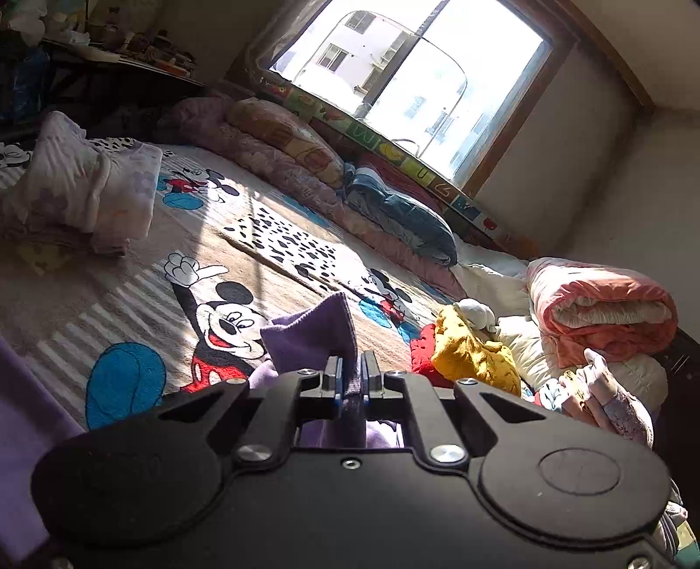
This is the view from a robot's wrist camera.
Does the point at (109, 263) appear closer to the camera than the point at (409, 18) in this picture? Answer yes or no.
Yes.

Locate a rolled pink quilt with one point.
(600, 307)

